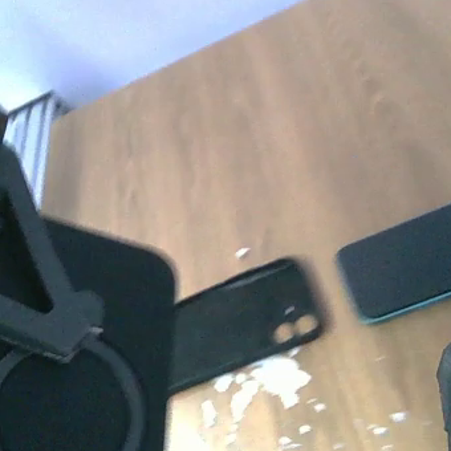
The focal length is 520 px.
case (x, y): (70, 413)
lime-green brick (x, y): Not in this picture
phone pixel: (446, 254)
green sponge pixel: Not in this picture
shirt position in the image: Not in frame
